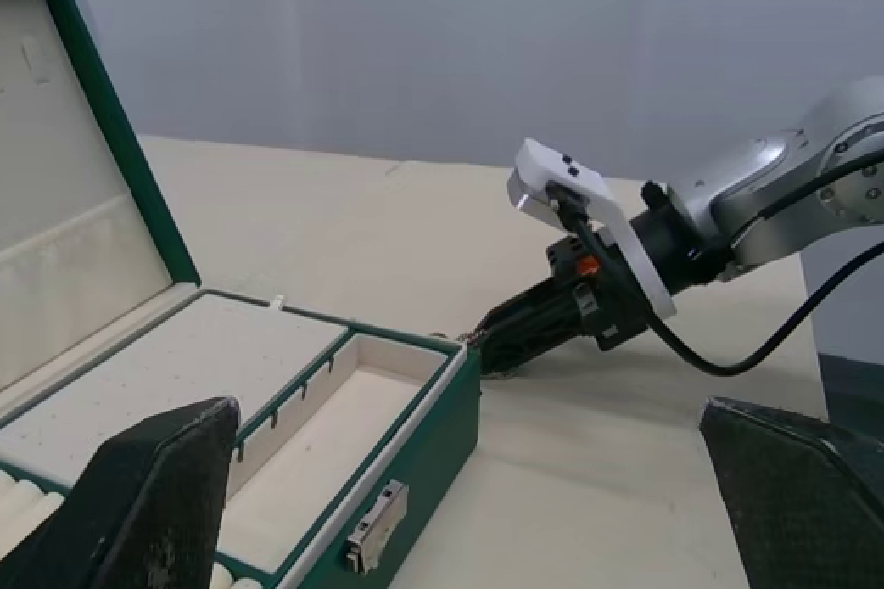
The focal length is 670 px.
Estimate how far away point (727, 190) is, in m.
0.314
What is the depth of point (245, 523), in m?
0.236
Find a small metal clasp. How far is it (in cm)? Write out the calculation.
Location: (377, 525)
Opposite edges: (353, 569), (400, 483)
Size in the image = √((400 − 353)² + (569 − 483)²) = 98 px
True size ≈ 3.3 cm
Depth = focal length × true size ÷ size in the image = 670 × 3.3 ÷ 98 = 22.6 cm
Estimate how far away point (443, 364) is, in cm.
29.3
